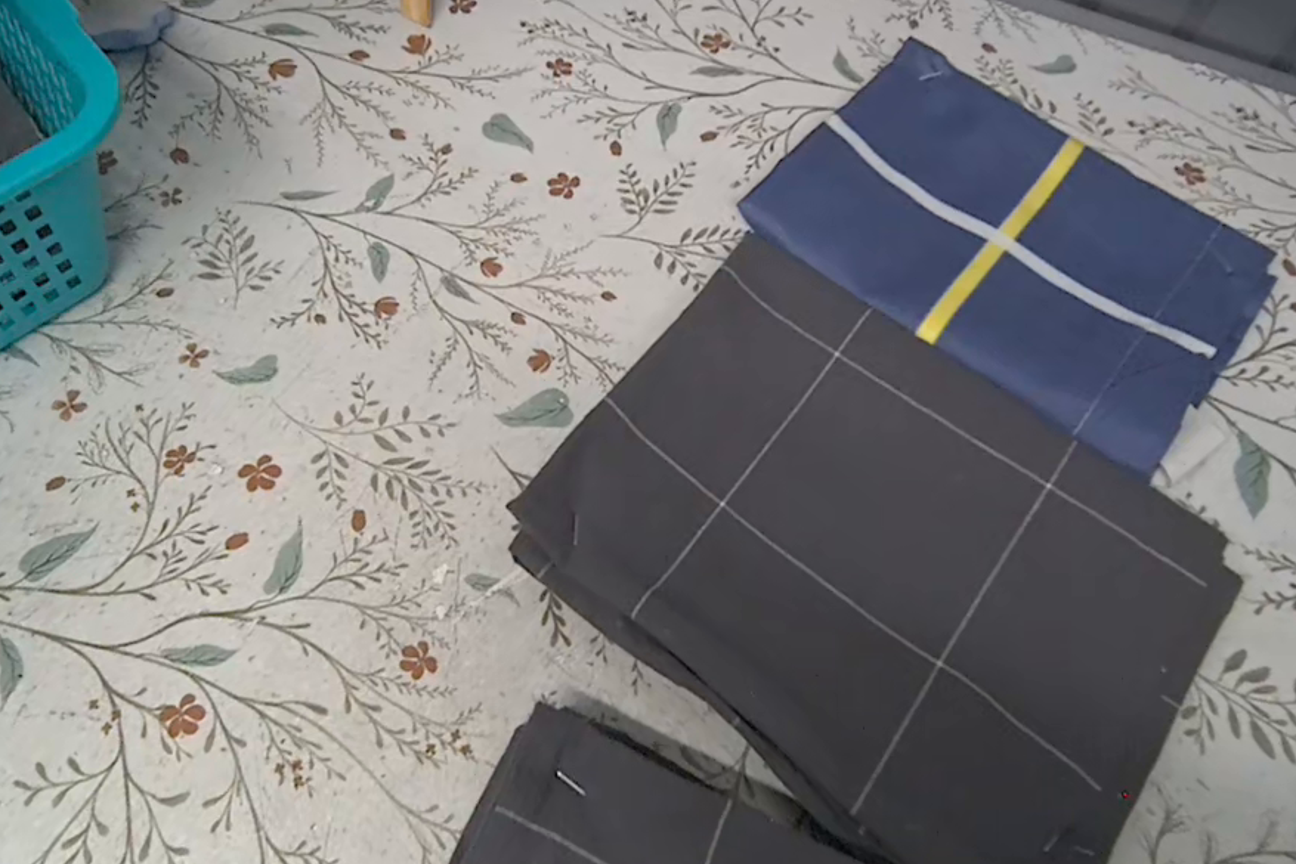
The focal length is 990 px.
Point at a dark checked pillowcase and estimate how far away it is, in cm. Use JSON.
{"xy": [936, 600], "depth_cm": 37.9}
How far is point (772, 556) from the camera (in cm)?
38.8
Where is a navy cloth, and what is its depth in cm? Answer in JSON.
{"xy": [1113, 386], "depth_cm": 42.3}
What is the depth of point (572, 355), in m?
0.453
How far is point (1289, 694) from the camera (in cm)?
38.5
